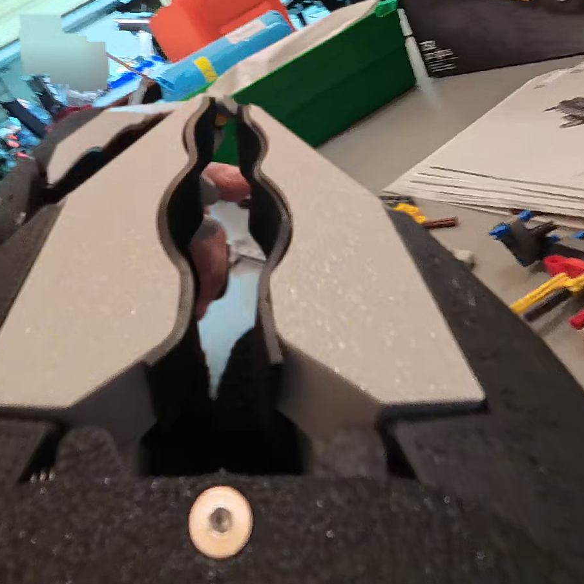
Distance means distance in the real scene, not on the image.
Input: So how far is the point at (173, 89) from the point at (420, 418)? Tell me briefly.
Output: 126.5 centimetres
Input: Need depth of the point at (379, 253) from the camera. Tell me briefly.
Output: 8.9 centimetres.
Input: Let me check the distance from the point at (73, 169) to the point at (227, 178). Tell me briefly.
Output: Somewhere around 6.1 centimetres.
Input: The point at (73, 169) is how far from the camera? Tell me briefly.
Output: Maybe 18.8 centimetres.
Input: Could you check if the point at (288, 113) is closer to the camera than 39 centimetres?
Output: no
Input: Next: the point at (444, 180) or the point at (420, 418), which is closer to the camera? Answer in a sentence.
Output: The point at (420, 418) is nearer.
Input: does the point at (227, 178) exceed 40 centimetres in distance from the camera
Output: no
